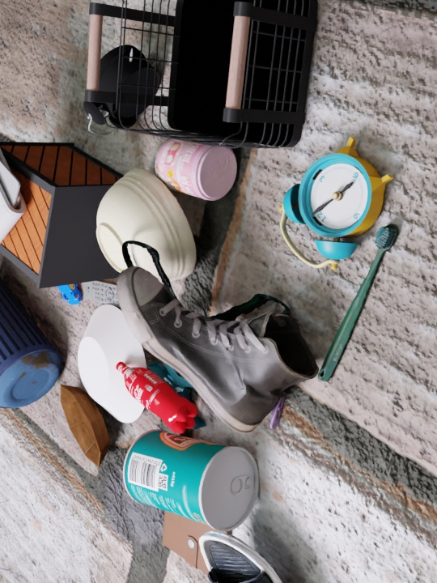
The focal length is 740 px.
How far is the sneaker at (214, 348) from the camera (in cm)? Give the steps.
Opposite edges: (127, 268), (274, 406)
Real size across the view ~ 22.5 cm
Apparent size = sqrt((274 - 127)**2 + (406 - 268)**2) = 202 px
Depth = focal length * real size / apparent size = 740 * 22.5 / 202 = 82.4 cm
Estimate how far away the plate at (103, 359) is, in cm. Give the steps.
Opposite edges: (114, 305), (114, 418)
Real size across the view ~ 16.1 cm
Apparent size = 418 - 305 = 113 px
Depth = focal length * real size / apparent size = 740 * 16.1 / 113 = 105.4 cm
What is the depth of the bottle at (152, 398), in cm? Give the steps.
Opposite edges: (118, 362), (194, 427)
Real size across the view ~ 13.1 cm
Apparent size = sqrt((194 - 118)**2 + (427 - 362)**2) = 100 px
Depth = focal length * real size / apparent size = 740 * 13.1 / 100 = 96.9 cm
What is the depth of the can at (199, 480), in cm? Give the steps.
Opposite edges: (127, 452), (257, 499)
Real size across the view ~ 17.4 cm
Apparent size = sqrt((257 - 127)**2 + (499 - 452)**2) = 138 px
Depth = focal length * real size / apparent size = 740 * 17.4 / 138 = 93.3 cm
